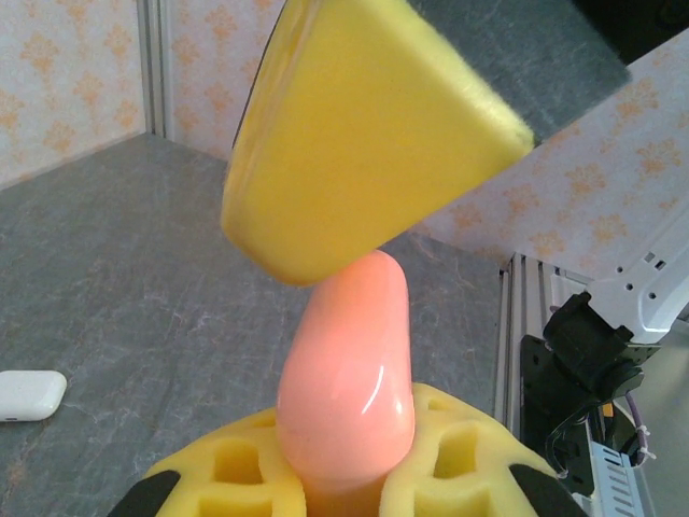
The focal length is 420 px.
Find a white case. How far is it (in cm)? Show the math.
Position in the image: (29, 395)
Endpoints: (33, 371), (33, 421)
Size in pixels = 421 - 371 = 50 px
Actual size ≈ 4.4 cm
Distance from the camera = focal length × actual size / size in pixels = 420 × 4.4 / 50 = 37.0 cm
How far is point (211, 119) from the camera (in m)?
0.809
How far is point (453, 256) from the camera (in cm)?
69.3
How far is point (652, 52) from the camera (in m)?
0.534
